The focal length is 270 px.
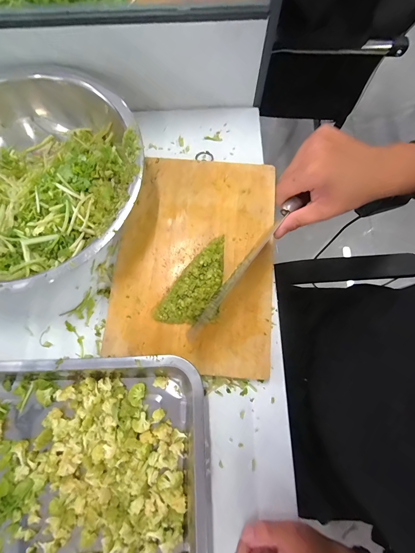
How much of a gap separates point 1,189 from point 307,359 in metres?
0.59

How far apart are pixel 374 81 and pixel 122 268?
184.4 centimetres

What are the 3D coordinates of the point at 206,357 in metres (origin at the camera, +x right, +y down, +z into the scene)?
(-0.001, 0.103, 0.339)

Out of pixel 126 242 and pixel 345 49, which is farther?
pixel 345 49

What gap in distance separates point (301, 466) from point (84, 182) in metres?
0.56

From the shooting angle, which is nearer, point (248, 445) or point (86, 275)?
point (248, 445)

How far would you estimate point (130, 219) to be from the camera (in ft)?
1.27

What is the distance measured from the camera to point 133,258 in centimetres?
37.5

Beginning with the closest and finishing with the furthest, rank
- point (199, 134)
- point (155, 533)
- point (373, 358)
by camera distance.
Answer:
point (155, 533) → point (199, 134) → point (373, 358)

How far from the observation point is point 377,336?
497mm

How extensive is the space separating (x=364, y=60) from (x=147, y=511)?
99.0 cm

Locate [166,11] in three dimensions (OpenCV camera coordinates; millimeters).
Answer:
(-51, -328, 331)

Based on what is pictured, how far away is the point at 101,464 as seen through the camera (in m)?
0.32

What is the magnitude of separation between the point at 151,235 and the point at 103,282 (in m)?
0.10

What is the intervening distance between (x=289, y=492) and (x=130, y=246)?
37.0 cm

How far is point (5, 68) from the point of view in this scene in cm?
37.7

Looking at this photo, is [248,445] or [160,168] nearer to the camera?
[248,445]

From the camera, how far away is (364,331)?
0.51 metres

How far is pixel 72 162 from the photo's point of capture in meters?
0.36

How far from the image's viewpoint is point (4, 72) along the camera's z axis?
1.238 ft

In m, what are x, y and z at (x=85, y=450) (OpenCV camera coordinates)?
(-0.148, 0.211, 0.324)

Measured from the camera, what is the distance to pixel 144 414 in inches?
13.15

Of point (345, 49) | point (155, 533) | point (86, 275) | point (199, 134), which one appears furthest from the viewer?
point (345, 49)
